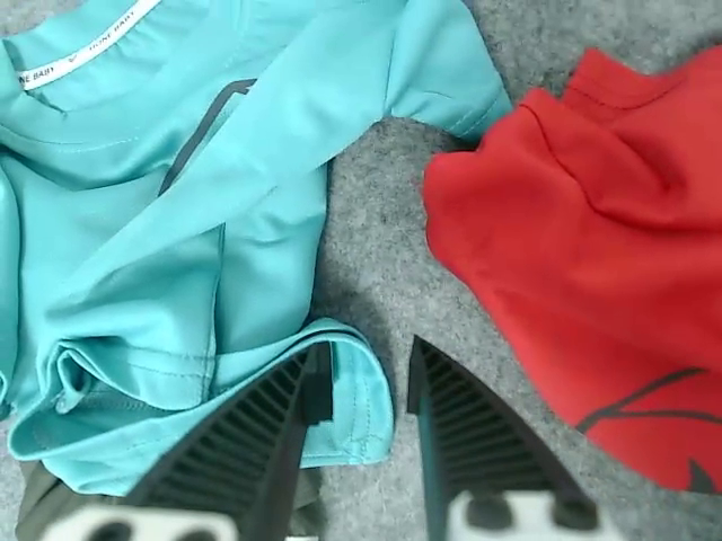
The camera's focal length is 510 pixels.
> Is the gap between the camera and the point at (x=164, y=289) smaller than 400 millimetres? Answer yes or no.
yes
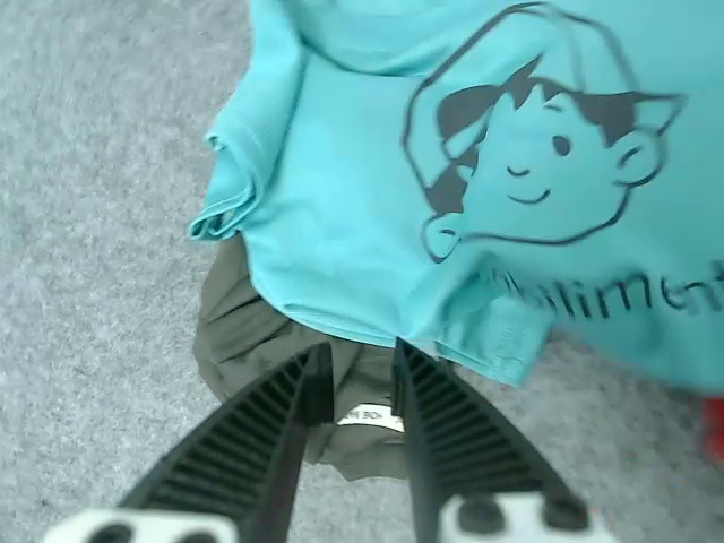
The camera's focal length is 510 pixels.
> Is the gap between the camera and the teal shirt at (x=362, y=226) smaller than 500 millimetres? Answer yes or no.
yes
